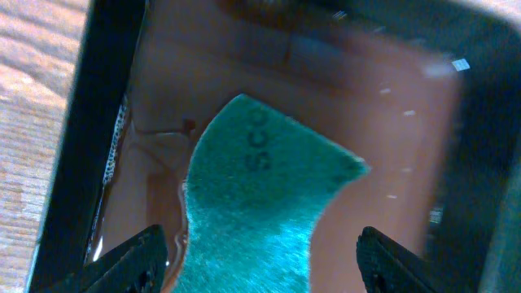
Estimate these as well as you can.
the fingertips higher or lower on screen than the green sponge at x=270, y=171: Lower
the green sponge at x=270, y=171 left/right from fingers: 4 mm right
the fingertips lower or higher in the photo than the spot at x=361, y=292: Higher
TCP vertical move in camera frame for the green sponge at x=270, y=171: Up
